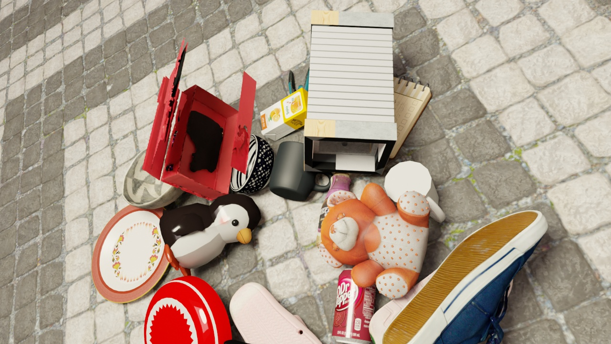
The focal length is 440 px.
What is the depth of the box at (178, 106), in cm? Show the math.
Endpoints: (187, 42), (153, 181)
True span ≈ 27.1 cm
Span in the image = sqrt((187 - 153)^2 + (181 - 42)^2) = 143 px
Depth = focal length * true span / span in the image = 440 * 27.1 / 143 = 83.4 cm
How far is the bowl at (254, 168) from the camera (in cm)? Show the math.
Endpoints: (263, 139), (234, 192)
True span ≈ 12.4 cm
Span in the image = sqrt((263 - 234)^2 + (192 - 139)^2) = 60 px
Depth = focal length * true span / span in the image = 440 * 12.4 / 60 = 90.9 cm
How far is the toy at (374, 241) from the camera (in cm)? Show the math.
Endpoints: (379, 185), (379, 293)
True span ≈ 16.7 cm
Span in the image = 293 - 185 = 108 px
Depth = focal length * true span / span in the image = 440 * 16.7 / 108 = 68.0 cm
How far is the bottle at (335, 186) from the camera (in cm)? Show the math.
Endpoints: (341, 173), (318, 246)
True span ≈ 14.1 cm
Span in the image = sqrt((341 - 318)^2 + (246 - 173)^2) = 77 px
Depth = focal length * true span / span in the image = 440 * 14.1 / 77 = 80.6 cm
